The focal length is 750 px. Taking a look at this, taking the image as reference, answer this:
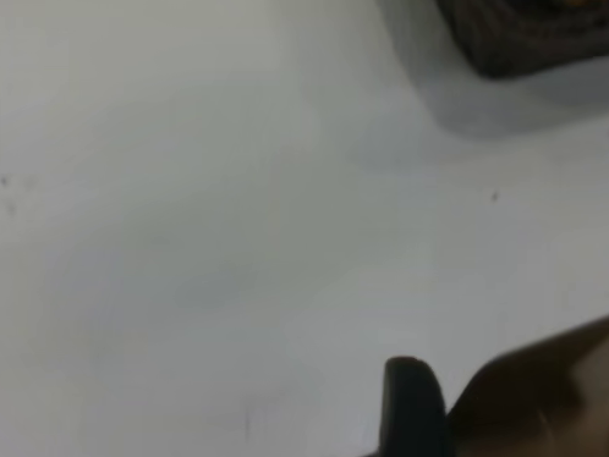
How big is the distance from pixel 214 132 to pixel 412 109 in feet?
0.412

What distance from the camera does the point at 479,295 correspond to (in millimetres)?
433

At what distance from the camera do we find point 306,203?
453 mm

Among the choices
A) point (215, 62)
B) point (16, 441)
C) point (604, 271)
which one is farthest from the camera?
point (215, 62)

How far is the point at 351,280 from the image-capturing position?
436 mm

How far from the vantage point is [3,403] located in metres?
0.412

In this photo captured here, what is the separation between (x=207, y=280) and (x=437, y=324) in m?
0.135

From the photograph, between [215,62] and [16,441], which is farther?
[215,62]

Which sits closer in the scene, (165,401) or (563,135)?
(165,401)

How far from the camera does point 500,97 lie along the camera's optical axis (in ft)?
1.568

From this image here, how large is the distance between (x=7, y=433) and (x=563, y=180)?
35.1 cm

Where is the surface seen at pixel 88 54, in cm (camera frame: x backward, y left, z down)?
(-49.0, 14.1, -11.4)

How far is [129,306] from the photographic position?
43.0 centimetres

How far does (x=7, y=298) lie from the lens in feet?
1.418

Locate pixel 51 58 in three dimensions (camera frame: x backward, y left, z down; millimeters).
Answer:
(-489, 164, -111)

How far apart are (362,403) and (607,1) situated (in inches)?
17.13

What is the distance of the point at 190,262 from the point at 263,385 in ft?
0.279

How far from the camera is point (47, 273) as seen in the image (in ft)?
1.436

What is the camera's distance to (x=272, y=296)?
432 mm

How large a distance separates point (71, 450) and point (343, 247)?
189 mm

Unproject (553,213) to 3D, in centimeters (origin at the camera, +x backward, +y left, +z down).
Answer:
(-45.1, -14.8, -0.9)

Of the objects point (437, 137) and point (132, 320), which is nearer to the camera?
point (132, 320)

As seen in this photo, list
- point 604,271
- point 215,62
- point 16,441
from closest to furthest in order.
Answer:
point 16,441 < point 604,271 < point 215,62
